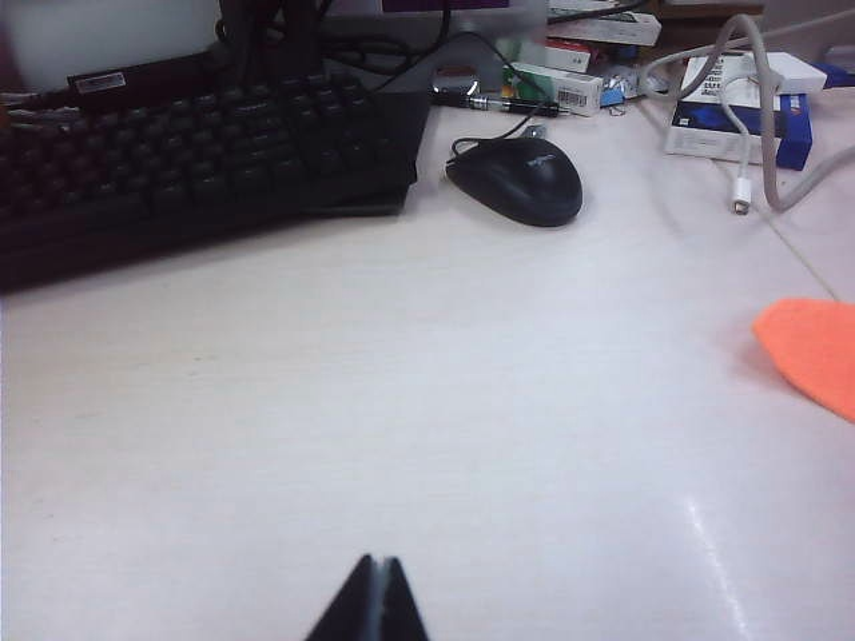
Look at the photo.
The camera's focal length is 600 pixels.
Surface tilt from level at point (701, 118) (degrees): 3 degrees
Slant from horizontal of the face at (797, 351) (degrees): 2 degrees
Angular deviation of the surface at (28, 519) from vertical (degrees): 90 degrees
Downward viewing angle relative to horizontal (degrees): 39 degrees
